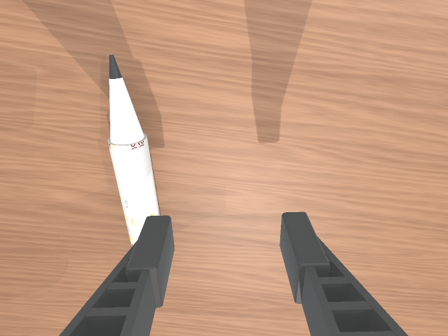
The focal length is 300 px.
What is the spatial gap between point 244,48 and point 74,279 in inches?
7.10

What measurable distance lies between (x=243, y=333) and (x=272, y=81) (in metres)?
0.191

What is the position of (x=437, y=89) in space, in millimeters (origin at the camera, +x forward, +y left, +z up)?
(147, -106, 39)

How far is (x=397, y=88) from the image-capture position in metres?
0.146

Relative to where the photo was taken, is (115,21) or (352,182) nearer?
(115,21)

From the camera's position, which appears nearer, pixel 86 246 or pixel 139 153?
pixel 139 153

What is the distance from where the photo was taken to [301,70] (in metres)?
0.141

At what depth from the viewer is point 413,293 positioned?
0.214 meters

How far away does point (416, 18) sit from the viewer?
13.2cm

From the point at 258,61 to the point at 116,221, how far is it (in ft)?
0.400

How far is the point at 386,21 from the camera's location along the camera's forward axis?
132mm

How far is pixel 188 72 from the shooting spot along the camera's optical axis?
14.0 cm

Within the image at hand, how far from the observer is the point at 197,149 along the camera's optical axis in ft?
0.518

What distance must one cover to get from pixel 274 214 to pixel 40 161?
13.4cm

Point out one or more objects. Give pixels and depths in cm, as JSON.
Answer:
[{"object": "marker", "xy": [130, 156], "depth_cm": 13.9}]

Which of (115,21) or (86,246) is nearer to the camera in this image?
(115,21)

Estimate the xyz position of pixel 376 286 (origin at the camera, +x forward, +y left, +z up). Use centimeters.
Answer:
(21.0, -10.8, -8.4)

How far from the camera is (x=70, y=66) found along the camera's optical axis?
13.7 centimetres
